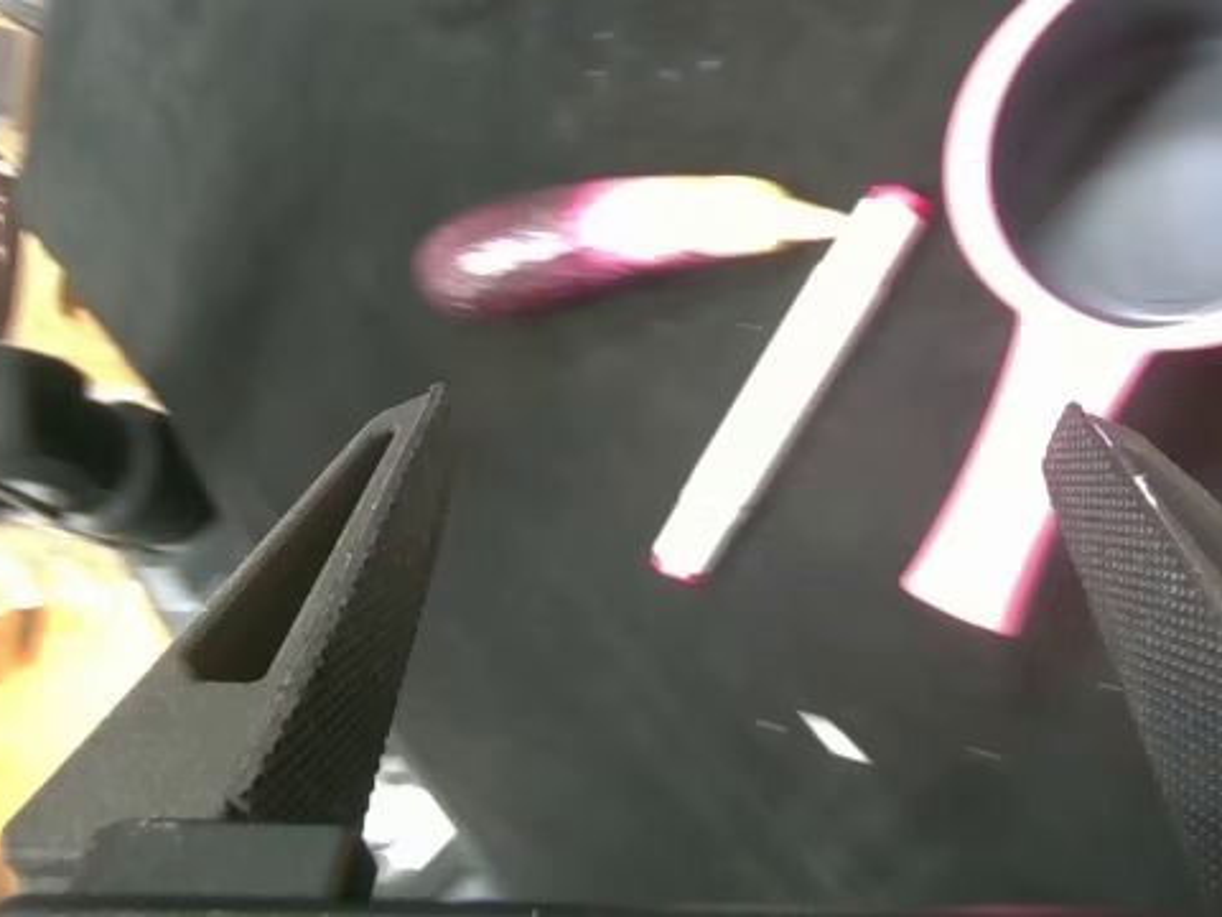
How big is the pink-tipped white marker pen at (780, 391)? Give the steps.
Physical size ≈ 15.5 cm
Endpoints: (666, 575), (908, 188)
Size in pixels = √((908 − 666)² + (575 − 188)²) = 456 px
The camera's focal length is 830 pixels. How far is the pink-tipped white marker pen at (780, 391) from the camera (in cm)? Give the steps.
Distance = focal length × physical size ÷ size in pixels = 830 × 15.5 ÷ 456 = 28.2 cm
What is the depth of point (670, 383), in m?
0.31
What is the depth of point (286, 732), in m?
0.07
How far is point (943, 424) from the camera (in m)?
0.26
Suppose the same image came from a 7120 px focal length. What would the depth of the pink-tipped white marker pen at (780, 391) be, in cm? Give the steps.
Distance = focal length × physical size ÷ size in pixels = 7120 × 15.5 ÷ 456 = 242.0 cm
